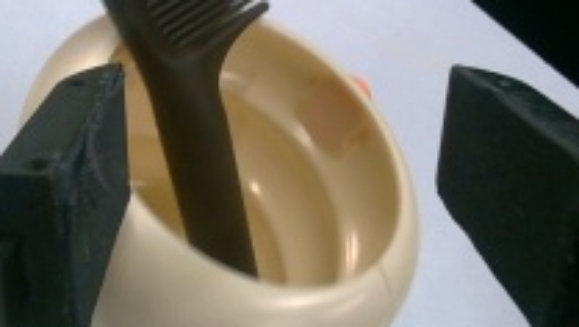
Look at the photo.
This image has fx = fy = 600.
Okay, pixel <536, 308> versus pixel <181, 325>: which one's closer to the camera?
pixel <536, 308>
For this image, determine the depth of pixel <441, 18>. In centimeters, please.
45.0
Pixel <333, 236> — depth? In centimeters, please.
17.9
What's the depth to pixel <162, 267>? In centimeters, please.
11.5
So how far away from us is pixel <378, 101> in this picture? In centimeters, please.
35.0
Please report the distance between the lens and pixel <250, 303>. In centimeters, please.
12.0
